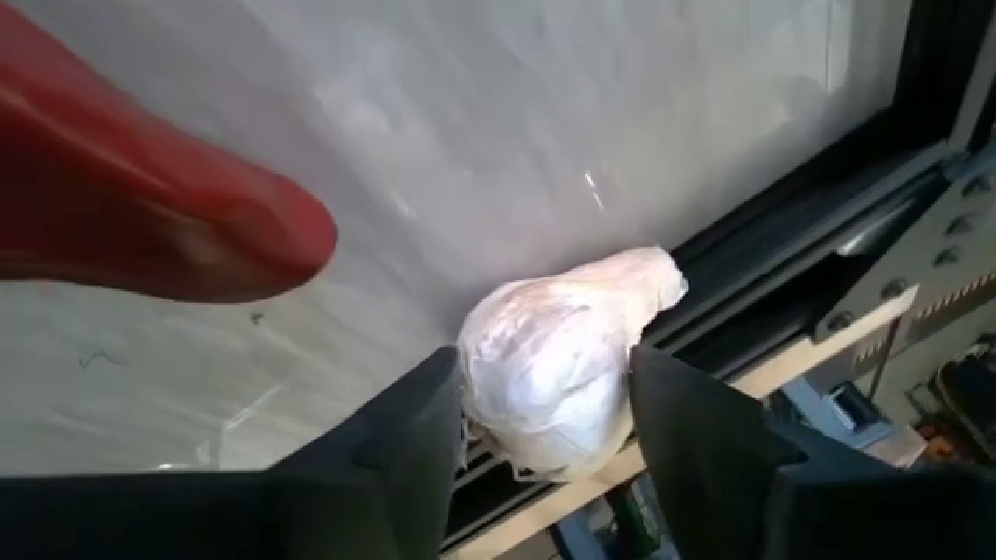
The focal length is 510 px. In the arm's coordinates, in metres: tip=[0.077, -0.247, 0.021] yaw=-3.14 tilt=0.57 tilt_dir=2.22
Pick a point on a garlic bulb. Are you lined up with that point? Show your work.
Garlic bulb: pixel (562, 361)
Going straight down, the gripper lands at: (555, 367)
Gap right in the image ≈ -0.001 m
Gap up in the image ≈ 0.009 m
Image right, in the arm's axes = (cos(yaw), sin(yaw)) = (cos(-3.14), sin(-3.14)) = (-1.000, -0.002)
Image up, in the arm's axes = (-sin(yaw), cos(yaw)) = (0.002, -1.000)
Move = gap right × image right + gap up × image up = -0.001 × (-1.000, -0.002) + 0.009 × (0.002, -1.000) = (0.001, -0.009) m
Goal = tip + move = (0.077, -0.247) + (0.001, -0.009) = (0.078, -0.256) m
Distance to move = √(0.001² + (-0.009)²) = 0.009 m
Lined up (within 0.02 m)? 0.009 < 0.02, so yes
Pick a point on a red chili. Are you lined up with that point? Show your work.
Red chili: pixel (140, 196)
Going straight down, the gripper lands at: (555, 367)
Gap right in the image ≈ -0.055 m
Gap up in the image ≈ 0.058 m
Image right, in the arm's axes = (cos(yaw), sin(yaw)) = (cos(-3.14), sin(-3.14)) = (-1.000, -0.002)
Image up, in the arm's axes = (-sin(yaw), cos(yaw)) = (0.002, -1.000)
Move = gap right × image right + gap up × image up = -0.055 × (-1.000, -0.002) + 0.058 × (0.002, -1.000) = (0.055, -0.058) m
Goal = tip + move = (0.077, -0.247) + (0.055, -0.058) = (0.132, -0.305) m
Distance to move = √(0.055² + (-0.058)²) = 0.080 m
Lined up (within 0.02 m)? 0.080 ≥ 0.02, so no
